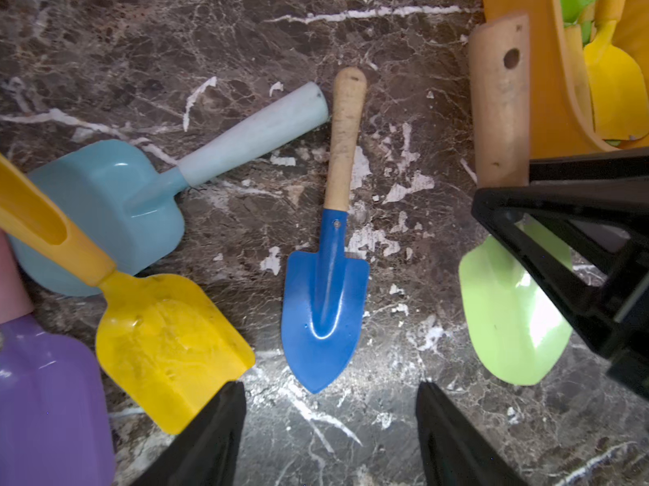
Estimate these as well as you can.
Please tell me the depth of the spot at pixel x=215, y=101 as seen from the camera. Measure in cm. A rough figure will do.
Roughly 19 cm.
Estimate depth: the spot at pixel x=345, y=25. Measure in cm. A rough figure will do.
About 22 cm.
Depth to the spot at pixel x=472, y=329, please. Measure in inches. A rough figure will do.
The spot at pixel x=472, y=329 sits about 6 in away.
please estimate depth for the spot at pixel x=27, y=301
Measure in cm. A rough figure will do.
The camera is 16 cm from the spot at pixel x=27, y=301.
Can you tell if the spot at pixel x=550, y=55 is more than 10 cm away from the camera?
yes
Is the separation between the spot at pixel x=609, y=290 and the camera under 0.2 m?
yes
